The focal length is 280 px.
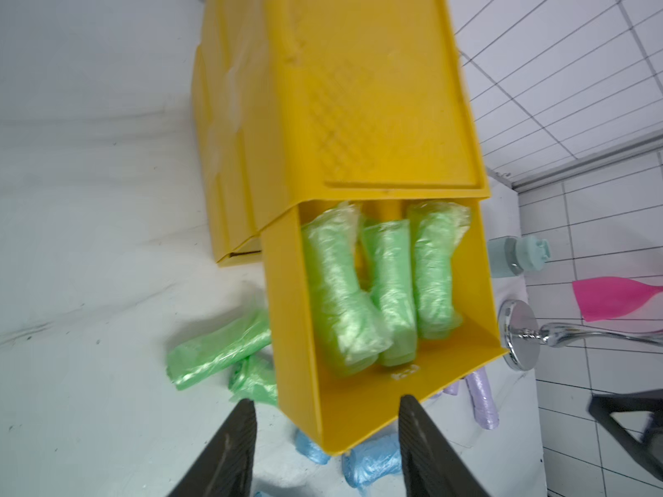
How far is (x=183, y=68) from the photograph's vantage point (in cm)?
33.2

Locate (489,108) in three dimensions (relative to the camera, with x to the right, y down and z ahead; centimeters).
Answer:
(31.2, -25.9, 56.7)

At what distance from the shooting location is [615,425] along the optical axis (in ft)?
0.765

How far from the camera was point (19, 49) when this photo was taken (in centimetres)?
24.8

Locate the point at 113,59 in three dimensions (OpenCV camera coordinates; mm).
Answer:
(-235, -191, 291)

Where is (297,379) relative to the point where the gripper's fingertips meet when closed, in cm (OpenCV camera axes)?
(-1.5, 1.7, 5.8)

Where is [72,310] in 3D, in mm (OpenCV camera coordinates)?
(-232, 52, 240)

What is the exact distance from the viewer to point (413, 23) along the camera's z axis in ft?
0.718

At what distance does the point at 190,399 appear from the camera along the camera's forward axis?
0.281 meters

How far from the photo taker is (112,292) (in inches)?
10.16

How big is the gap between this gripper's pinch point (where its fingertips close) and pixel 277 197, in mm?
99

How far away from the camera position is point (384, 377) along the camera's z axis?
8.02 inches

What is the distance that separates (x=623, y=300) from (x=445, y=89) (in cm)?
60.9

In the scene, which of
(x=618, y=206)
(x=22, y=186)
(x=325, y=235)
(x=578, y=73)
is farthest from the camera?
(x=618, y=206)

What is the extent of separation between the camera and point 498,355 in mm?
232

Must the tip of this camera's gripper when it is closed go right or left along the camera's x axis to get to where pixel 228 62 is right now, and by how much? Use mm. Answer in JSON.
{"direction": "left", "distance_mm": 69}

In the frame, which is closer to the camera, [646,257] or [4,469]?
[4,469]

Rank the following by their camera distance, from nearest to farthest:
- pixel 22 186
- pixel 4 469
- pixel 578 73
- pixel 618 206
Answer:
pixel 4 469
pixel 22 186
pixel 578 73
pixel 618 206

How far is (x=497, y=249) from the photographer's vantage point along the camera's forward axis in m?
0.594

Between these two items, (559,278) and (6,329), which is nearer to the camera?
(6,329)

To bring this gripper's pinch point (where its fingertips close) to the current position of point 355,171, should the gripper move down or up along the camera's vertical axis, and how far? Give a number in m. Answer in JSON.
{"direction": "up", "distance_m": 0.092}

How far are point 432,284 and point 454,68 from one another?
0.173 meters

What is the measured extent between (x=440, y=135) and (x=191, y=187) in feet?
0.863

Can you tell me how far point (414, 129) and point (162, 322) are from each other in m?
0.286

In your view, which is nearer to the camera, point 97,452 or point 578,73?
point 97,452

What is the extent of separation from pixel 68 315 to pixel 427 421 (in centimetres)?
30.5

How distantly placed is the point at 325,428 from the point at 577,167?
2.812 ft
